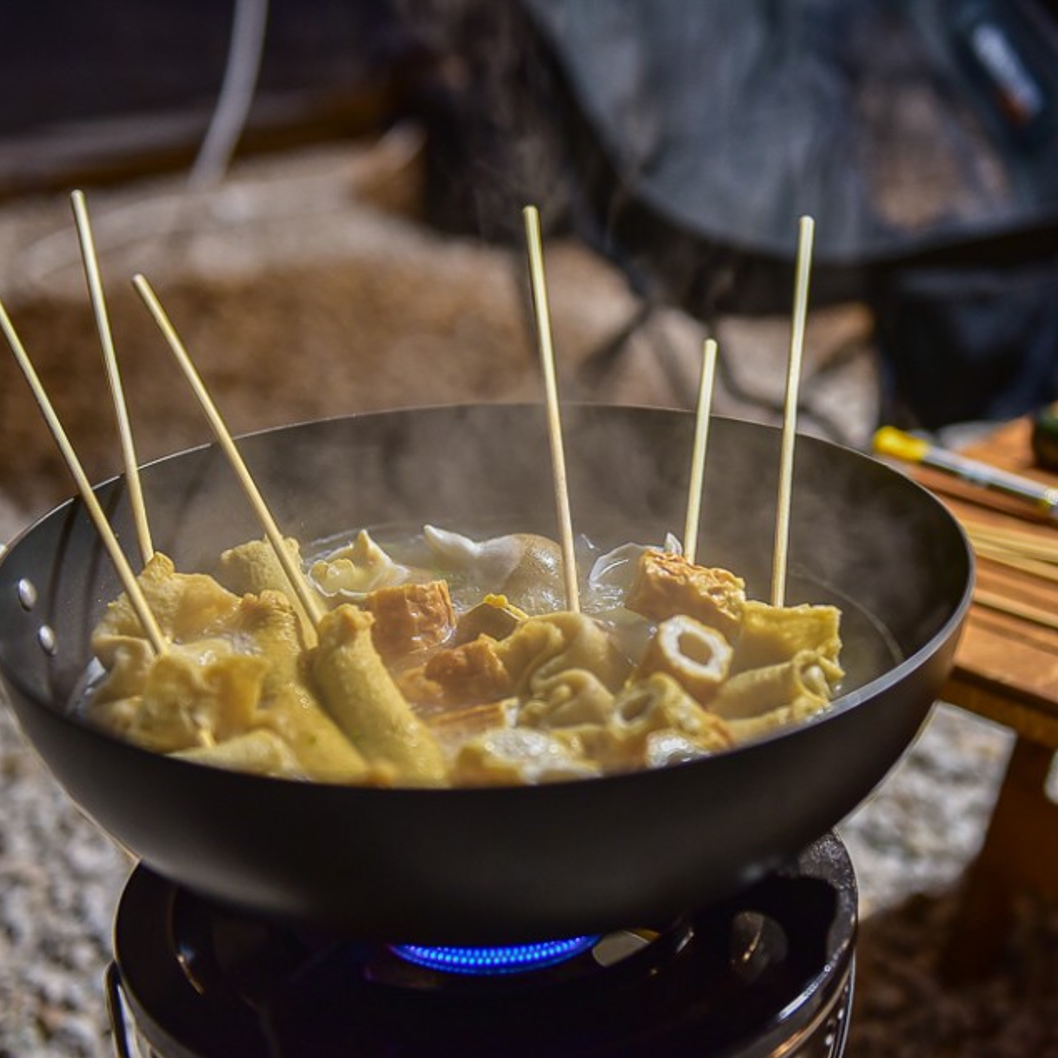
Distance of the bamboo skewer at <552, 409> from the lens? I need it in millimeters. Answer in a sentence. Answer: The camera is separated from the bamboo skewer at <552, 409> by 603 mm.
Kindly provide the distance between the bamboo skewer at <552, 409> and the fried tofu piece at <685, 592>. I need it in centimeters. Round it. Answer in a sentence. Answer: As the crow flies, the bamboo skewer at <552, 409> to the fried tofu piece at <685, 592> is 8 cm.
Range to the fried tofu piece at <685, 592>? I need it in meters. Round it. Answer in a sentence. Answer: Measured from the camera, the fried tofu piece at <685, 592> is 0.58 m away.
